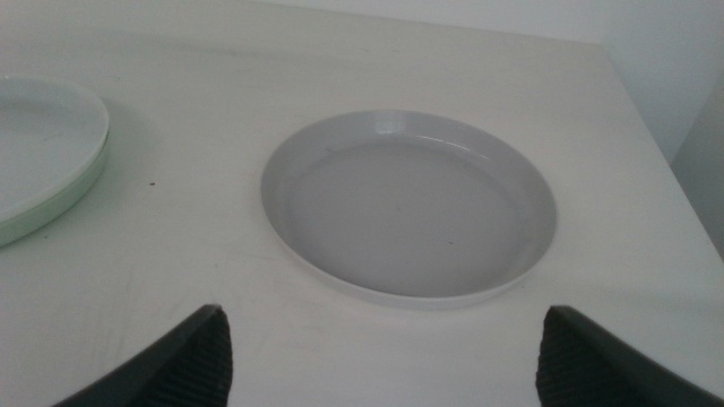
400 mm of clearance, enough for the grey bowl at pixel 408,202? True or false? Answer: true
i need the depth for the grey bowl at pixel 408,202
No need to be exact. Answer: Looks like 13 in.
